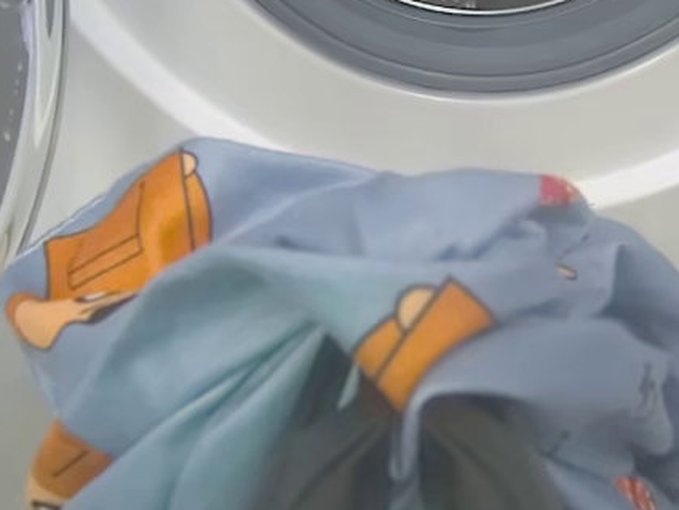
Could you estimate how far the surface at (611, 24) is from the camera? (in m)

Around 0.380 metres.

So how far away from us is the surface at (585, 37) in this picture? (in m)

Looks like 0.386 metres.

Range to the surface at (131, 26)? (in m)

That's 0.404 metres.

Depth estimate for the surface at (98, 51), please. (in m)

The surface at (98, 51) sits about 0.400 metres away.

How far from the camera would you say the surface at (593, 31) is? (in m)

That's 0.383 metres.

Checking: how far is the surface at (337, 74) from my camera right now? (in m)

That's 0.417 metres.

